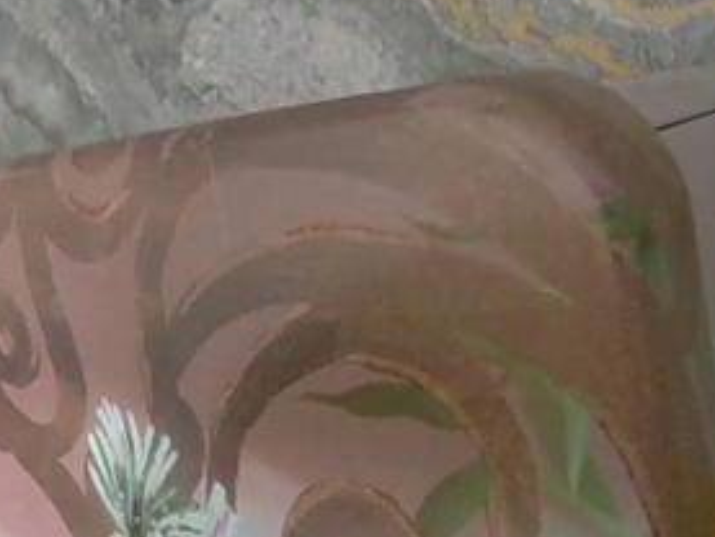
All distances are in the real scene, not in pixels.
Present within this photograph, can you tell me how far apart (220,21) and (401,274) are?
128 millimetres

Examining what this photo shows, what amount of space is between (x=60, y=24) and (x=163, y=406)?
147 mm

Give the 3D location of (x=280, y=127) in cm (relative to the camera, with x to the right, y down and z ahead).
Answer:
(-0.7, -1.3, 9.1)

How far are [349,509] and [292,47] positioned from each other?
0.381ft

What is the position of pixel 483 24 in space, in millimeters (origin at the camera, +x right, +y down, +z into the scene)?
(21, -41, 167)

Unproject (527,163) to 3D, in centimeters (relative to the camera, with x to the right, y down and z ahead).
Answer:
(1.3, -0.8, 7.8)

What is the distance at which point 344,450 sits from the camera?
3.66 inches

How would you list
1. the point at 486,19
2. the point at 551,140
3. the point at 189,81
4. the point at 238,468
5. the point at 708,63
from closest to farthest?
1. the point at 551,140
2. the point at 238,468
3. the point at 708,63
4. the point at 486,19
5. the point at 189,81

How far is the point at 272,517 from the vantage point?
0.327 feet

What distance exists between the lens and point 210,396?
101 millimetres

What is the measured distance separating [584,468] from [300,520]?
30 millimetres

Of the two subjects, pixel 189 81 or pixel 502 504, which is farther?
pixel 189 81

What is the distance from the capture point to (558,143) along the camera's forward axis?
0.254 ft

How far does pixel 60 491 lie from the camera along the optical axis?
119 millimetres

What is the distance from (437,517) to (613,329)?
24 mm

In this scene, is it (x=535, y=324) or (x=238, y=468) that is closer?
(x=535, y=324)

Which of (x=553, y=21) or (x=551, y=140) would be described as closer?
(x=551, y=140)

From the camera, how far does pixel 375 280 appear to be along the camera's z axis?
8.7cm

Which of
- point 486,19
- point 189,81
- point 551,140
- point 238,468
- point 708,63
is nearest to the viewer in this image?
point 551,140

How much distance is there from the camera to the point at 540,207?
7.8 cm

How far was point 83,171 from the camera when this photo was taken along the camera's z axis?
0.348ft

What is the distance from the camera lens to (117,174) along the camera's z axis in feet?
0.338
